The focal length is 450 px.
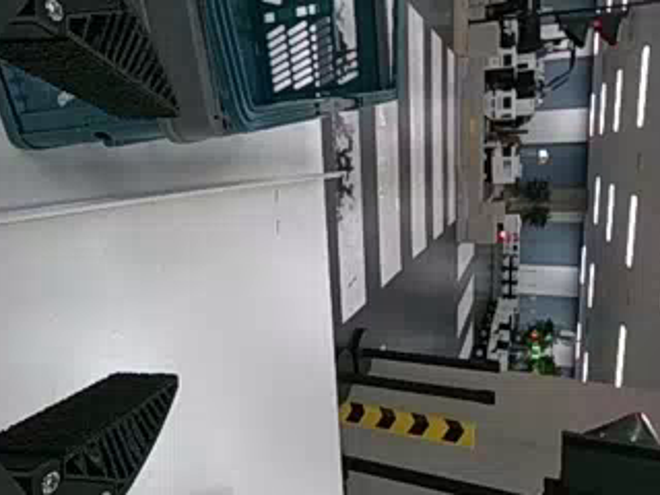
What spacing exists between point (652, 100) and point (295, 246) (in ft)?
26.000

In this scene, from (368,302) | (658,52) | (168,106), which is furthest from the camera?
(658,52)

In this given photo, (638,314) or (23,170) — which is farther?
(638,314)

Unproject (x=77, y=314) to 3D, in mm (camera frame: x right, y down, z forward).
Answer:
(-178, 47, 321)

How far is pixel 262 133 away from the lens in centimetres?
52.4

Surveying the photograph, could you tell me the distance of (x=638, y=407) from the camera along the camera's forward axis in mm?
2485

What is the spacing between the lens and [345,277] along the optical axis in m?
2.723

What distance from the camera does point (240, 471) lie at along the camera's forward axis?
0.504 m

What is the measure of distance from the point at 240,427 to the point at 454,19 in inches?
248.19

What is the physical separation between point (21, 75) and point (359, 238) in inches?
105.53

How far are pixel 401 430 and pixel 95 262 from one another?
2410 millimetres

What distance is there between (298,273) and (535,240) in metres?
13.853

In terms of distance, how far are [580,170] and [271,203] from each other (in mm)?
13899

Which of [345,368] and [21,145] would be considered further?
[345,368]

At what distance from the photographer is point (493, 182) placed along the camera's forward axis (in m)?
8.680

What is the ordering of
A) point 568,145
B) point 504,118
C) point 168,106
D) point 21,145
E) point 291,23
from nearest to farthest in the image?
point 168,106 < point 21,145 < point 291,23 < point 504,118 < point 568,145

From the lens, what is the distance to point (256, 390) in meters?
0.531

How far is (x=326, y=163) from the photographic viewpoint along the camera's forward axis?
2416mm

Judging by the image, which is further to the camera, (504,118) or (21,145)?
(504,118)

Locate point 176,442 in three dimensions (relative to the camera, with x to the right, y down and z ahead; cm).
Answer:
(-14.0, 17.9, 41.4)

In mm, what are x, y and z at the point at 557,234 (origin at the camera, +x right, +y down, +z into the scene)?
(6663, -391, 12787)

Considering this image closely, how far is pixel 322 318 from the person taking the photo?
684 mm

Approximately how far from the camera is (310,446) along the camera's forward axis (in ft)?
2.169
